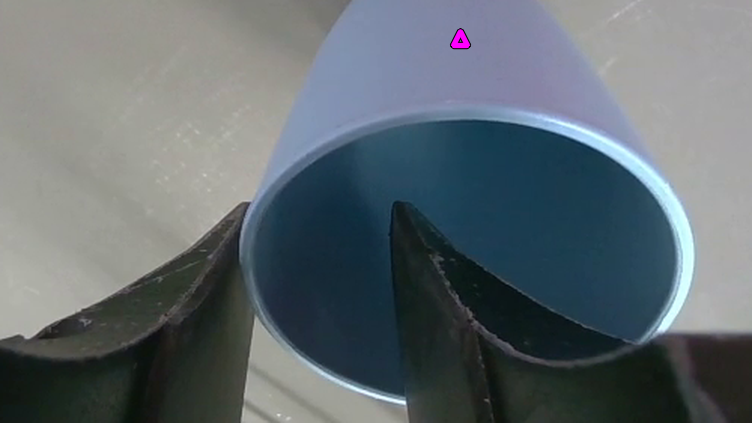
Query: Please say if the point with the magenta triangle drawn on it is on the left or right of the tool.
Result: right
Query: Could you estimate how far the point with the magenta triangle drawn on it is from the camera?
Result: around 116 millimetres
